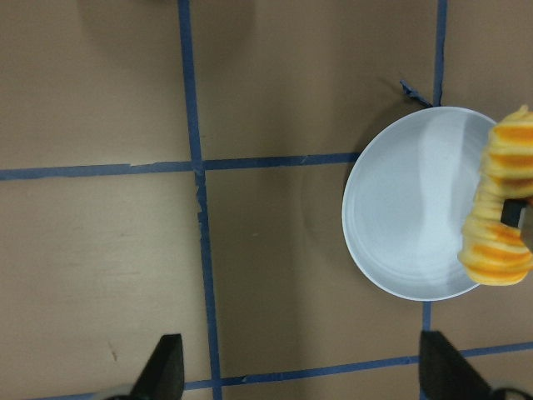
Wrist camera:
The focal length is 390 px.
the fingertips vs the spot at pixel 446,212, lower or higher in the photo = lower
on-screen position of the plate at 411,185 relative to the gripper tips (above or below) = above
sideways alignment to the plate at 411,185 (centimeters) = right by 13
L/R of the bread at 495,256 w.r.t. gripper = right
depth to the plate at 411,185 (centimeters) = 40
